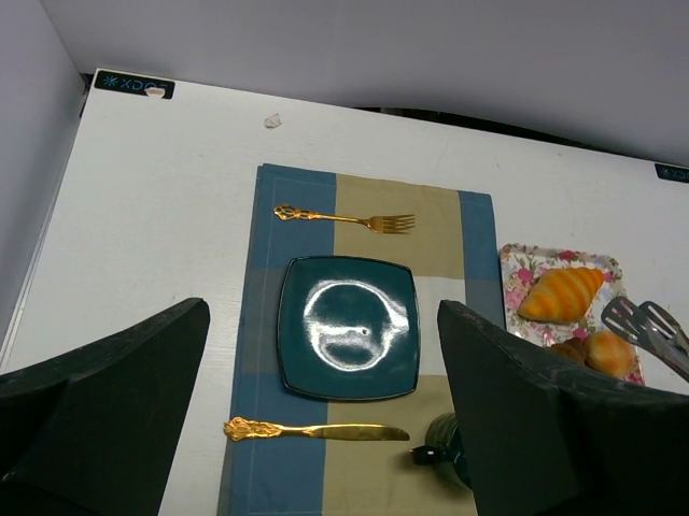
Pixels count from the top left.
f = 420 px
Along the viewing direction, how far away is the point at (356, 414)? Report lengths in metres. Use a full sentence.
The z-distance from the camera to the point at (356, 414) is 0.523 metres.
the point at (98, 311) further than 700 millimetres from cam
no
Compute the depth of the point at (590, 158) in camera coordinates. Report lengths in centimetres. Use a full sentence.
The point at (590, 158) lies at roughly 75.9 centimetres from the camera.
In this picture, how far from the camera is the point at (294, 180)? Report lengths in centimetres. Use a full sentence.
The camera is separated from the point at (294, 180) by 62.0 centimetres.
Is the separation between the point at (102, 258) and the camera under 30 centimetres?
no
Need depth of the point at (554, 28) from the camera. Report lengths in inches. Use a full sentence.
Measured from the camera, the point at (554, 28) is 22.1 inches away.
